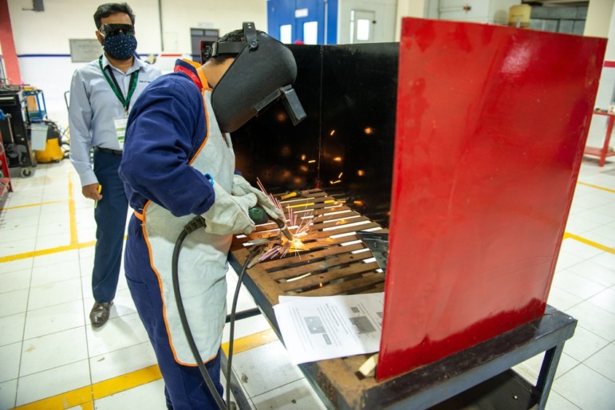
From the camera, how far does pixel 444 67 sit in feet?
2.37

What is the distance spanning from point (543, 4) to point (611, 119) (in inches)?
130

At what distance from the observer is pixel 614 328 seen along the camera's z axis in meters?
2.51

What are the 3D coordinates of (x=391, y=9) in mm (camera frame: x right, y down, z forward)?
(1371, -3205, 6523)

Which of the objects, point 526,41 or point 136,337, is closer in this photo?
point 526,41

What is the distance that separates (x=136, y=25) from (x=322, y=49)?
941cm

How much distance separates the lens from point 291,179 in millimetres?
2252

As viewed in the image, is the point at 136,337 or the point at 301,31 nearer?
the point at 136,337

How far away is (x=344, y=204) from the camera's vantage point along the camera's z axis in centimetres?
214

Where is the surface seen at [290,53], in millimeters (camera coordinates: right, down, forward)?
(-56, -503, 1325)

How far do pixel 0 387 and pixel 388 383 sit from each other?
7.10 ft

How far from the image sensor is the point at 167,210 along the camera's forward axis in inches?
50.2

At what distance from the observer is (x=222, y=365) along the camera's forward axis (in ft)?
6.23

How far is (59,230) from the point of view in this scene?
3.98m

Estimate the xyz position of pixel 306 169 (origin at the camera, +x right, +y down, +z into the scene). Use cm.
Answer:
(0, -20, 229)

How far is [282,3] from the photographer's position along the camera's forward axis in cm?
755

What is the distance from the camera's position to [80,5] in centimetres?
905

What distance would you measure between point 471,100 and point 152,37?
10.9 metres

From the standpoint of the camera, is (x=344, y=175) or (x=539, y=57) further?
(x=344, y=175)

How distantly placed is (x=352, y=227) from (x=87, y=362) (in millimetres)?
1679

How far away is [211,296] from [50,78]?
10.2 m

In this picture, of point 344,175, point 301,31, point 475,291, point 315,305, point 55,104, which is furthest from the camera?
point 55,104

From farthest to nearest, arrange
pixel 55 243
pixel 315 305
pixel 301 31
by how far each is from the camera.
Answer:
1. pixel 301 31
2. pixel 55 243
3. pixel 315 305
